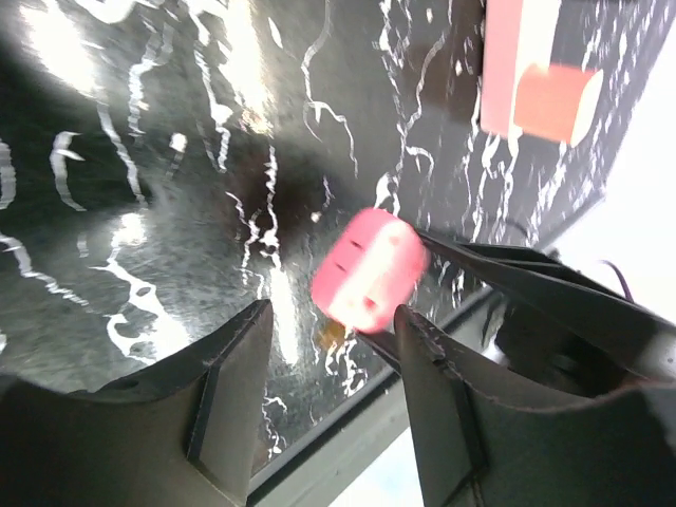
Operator: Length of the straight line joining the spot at pixel (107,240) and the spot at pixel (386,104) (cm)?
Robot: 15.8 centimetres.
Operator: Tell me if the spot at pixel (568,89) is nearer to the camera than 33 centimetres. (Y/N)
Robot: Y.
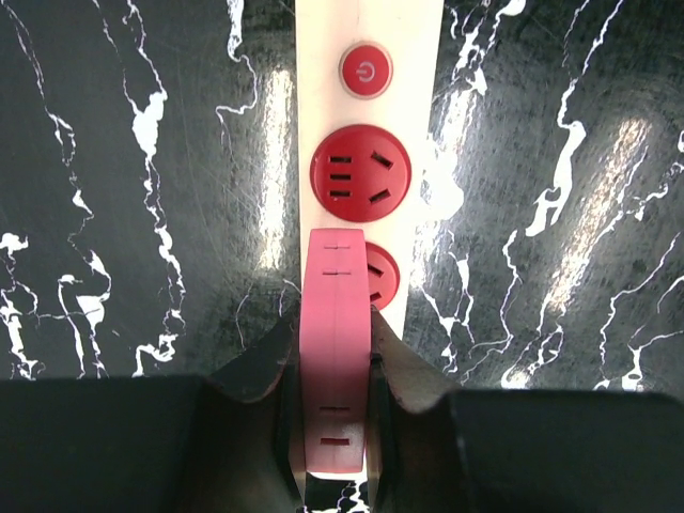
Operator: Length of the straight line joining the spot at pixel (487,366) and the spot at pixel (591,232) (cm)?
Robot: 9.0 centimetres.
Operator: Tell me if the spot at pixel (478,251) is nearer to the camera than 40 centimetres. (Y/N)
Robot: Y.
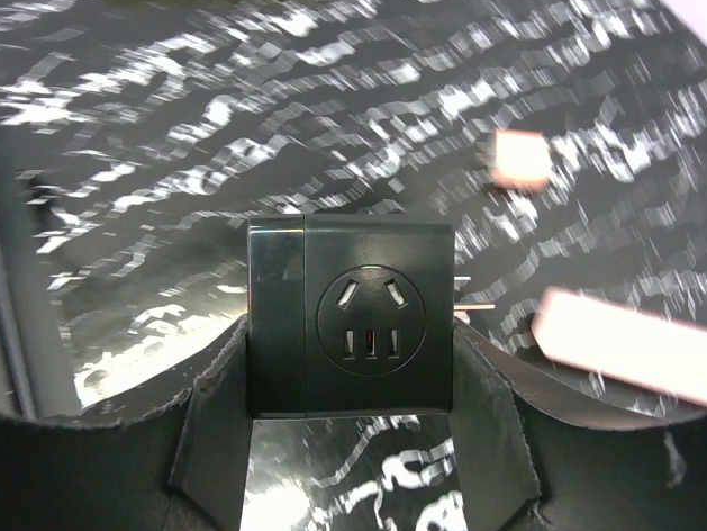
Operator: Length of the straight line joining the spot at pixel (582,413) and the spot at pixel (398,28) (cm)?
Robot: 49.1 centimetres.
Operator: Tell me if the spot at pixel (65,329) is nearer to the camera than 71 centimetres. (Y/N)
Robot: Y.
